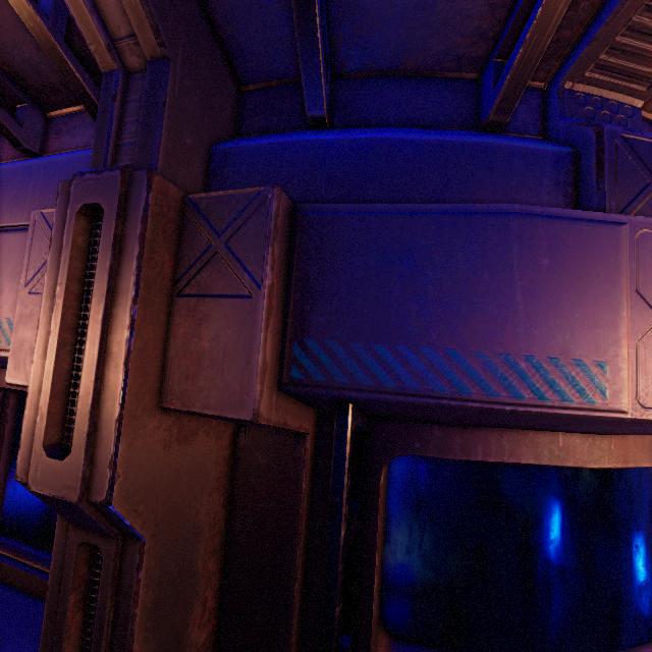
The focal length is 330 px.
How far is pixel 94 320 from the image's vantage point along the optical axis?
99 cm

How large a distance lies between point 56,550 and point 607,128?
8.20 feet

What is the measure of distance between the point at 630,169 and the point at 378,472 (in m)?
1.56

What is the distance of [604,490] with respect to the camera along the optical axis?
1.78m

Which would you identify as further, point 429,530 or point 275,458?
point 429,530

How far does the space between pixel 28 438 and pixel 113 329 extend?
48 cm

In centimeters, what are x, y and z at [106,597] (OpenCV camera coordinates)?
(-71, 88, 106)

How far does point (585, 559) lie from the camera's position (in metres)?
1.72

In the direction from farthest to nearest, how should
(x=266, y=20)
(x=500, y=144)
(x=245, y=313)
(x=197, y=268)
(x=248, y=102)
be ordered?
(x=248, y=102) → (x=266, y=20) → (x=500, y=144) → (x=197, y=268) → (x=245, y=313)

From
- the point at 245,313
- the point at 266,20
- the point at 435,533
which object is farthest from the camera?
the point at 435,533

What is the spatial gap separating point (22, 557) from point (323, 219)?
306cm

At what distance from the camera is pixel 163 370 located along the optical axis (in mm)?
1104

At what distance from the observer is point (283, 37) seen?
139 cm

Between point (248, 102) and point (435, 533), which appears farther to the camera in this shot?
point (435, 533)

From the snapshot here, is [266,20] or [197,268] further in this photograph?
[266,20]

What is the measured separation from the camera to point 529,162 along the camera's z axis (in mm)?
1249

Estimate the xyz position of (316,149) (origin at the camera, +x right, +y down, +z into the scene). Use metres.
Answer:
(-0.04, -0.70, 1.30)

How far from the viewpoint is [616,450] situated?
1.57 m

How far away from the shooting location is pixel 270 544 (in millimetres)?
1495

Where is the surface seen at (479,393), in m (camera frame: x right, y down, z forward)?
(0.47, 0.21, 1.01)

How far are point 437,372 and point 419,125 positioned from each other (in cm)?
110

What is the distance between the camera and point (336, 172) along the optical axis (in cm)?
128

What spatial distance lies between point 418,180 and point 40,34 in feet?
5.41
